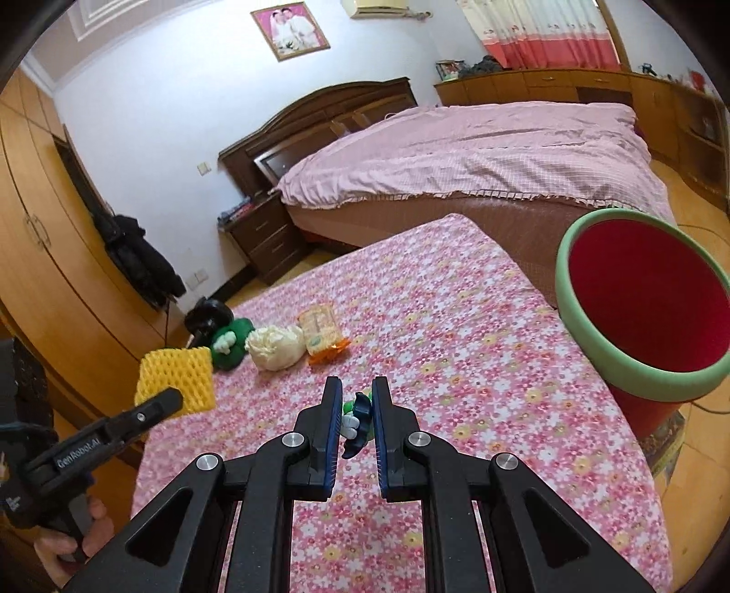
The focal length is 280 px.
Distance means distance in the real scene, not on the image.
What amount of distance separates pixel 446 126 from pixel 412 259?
151.4 centimetres

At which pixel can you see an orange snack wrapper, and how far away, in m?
[321,335], 0.305 m

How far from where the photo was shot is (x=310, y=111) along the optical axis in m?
1.867

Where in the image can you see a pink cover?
(456, 151)

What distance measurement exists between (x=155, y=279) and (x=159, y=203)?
2.248ft

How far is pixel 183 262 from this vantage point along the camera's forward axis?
5.777ft

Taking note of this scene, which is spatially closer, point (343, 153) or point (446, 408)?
point (446, 408)

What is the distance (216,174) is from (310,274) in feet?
5.977

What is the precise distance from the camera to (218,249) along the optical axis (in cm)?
189.1

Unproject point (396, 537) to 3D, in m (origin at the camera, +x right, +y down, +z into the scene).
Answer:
(0.026, 0.153, 0.145)

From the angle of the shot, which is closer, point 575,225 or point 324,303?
point 575,225

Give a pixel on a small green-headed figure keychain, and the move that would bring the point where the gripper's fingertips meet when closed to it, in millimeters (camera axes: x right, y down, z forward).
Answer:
(357,420), offset (-2, 7, -21)

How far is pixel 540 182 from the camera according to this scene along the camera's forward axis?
1.775 ft

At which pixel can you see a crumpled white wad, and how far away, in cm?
[275,349], 30.1 cm

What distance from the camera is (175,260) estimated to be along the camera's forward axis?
1.722 m

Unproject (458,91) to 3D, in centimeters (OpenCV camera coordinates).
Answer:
(112.9, -249.2, 232.2)

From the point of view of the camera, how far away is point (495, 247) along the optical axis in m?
0.323

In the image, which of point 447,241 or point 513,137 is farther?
point 513,137

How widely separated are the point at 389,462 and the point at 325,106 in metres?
2.577

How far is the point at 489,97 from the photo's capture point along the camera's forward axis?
2106mm

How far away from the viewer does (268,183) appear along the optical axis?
1834 millimetres
